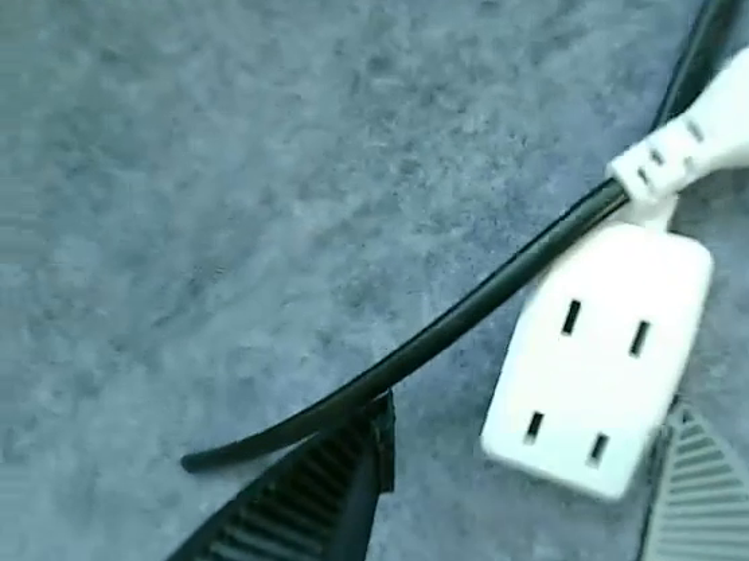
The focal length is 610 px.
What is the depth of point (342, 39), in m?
0.123
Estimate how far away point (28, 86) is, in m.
0.147
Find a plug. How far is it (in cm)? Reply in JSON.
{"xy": [601, 341], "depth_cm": 10.6}
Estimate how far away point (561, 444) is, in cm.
11.0
